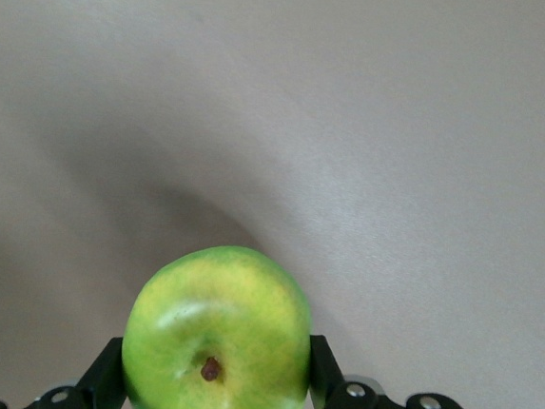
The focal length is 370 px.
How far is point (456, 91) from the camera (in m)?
0.21
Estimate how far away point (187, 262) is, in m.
0.14
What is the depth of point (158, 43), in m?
0.22
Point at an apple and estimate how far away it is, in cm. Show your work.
Location: (216, 340)
Edges: (123, 343), (309, 343)
Apparent size = 309 - 123 = 186 px
True size ~ 6.9 cm
Depth = focal length * true size / apparent size = 370 * 6.9 / 186 = 13.7 cm
